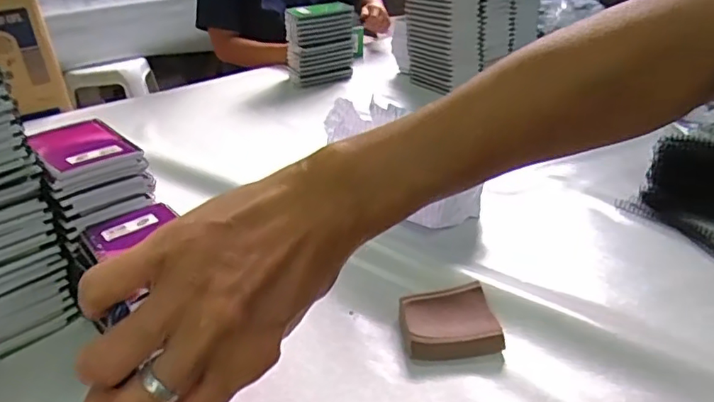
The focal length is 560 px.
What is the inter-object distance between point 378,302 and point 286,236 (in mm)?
384

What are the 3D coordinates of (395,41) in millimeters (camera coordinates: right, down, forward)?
(94, -385, 1340)

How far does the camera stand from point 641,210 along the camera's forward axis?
740 mm

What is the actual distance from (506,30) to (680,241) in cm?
72.4

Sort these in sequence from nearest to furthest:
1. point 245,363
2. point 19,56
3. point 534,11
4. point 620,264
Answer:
point 245,363
point 620,264
point 19,56
point 534,11

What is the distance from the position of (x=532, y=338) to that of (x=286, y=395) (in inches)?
9.45

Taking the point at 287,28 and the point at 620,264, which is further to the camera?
the point at 287,28

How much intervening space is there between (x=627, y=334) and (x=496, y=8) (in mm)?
861

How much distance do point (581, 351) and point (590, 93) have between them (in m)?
0.34

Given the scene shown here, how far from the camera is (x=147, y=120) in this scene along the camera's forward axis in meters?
1.14

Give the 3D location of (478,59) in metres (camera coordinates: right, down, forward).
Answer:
(0.270, -0.313, 1.229)

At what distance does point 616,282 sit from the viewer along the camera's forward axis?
615 mm

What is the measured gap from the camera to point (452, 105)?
26.7 cm

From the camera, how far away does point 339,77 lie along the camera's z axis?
1.37m

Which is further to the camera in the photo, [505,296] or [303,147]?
[303,147]

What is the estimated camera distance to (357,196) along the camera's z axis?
256mm

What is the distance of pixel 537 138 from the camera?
0.28 metres

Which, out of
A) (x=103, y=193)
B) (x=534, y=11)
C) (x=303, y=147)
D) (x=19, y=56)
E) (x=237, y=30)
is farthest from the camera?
(x=237, y=30)

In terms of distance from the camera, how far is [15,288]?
572mm

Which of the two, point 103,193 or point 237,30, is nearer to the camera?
point 103,193

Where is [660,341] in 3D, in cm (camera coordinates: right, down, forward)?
(28.8, 13.3, 53.0)

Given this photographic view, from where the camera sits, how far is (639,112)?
280mm
